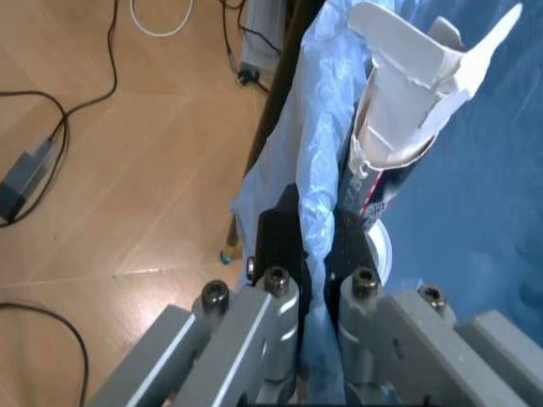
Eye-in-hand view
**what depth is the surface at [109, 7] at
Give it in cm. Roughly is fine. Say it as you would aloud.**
ninety-seven centimetres

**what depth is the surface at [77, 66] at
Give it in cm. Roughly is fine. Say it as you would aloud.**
ninety centimetres

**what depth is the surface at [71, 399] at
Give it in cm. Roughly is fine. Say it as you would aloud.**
seventy centimetres

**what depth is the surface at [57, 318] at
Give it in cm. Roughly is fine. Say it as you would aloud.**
seventy-three centimetres

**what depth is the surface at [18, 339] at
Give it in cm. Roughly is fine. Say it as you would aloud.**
seventy centimetres

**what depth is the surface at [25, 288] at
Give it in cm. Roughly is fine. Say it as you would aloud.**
seventy-three centimetres

